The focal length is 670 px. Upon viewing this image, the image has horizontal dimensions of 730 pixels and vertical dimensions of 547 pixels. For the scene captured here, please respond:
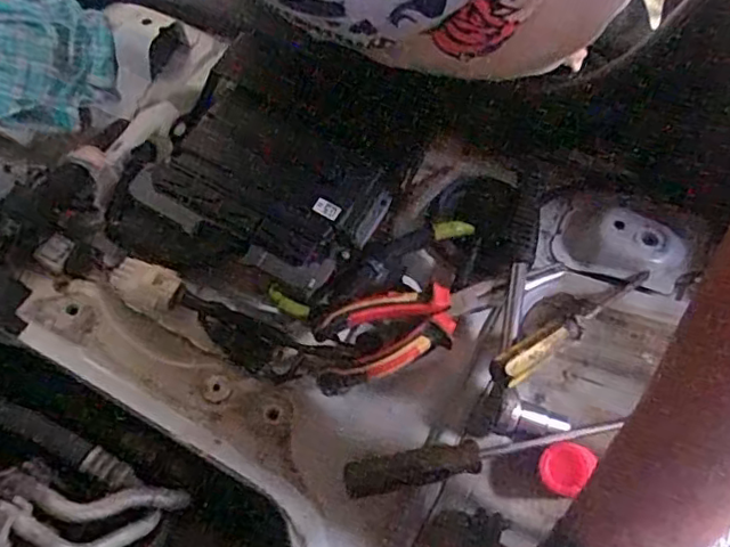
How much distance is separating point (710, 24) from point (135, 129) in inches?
18.31

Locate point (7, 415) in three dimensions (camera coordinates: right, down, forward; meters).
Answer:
(-0.259, 0.103, 0.486)

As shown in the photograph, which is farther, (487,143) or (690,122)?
(487,143)

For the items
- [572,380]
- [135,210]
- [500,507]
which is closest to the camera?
[500,507]

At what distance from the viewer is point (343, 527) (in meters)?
0.43

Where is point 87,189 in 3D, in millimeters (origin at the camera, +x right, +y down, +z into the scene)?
(-228, -69, 553)

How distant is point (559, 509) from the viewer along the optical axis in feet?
1.43

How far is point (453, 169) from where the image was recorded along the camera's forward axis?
1.915 ft

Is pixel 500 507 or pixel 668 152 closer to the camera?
pixel 500 507

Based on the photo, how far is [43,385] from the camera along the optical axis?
507 millimetres

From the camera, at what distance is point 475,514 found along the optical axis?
0.44m

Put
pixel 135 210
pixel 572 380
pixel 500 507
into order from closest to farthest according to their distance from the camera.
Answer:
pixel 500 507
pixel 572 380
pixel 135 210

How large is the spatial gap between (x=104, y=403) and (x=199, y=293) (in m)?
0.11

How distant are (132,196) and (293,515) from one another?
0.29 metres

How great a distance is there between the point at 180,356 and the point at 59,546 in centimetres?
14.3

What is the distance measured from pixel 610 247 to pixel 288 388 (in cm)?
28.9

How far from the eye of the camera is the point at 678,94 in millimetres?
528

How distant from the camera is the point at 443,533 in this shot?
435 mm

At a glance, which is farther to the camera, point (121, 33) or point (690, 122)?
point (121, 33)

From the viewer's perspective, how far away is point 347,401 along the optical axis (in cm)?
50.1

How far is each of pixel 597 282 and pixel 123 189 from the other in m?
0.39

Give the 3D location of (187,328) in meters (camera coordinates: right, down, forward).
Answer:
(-0.132, 0.041, 0.501)

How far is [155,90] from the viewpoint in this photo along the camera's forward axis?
61.4 centimetres
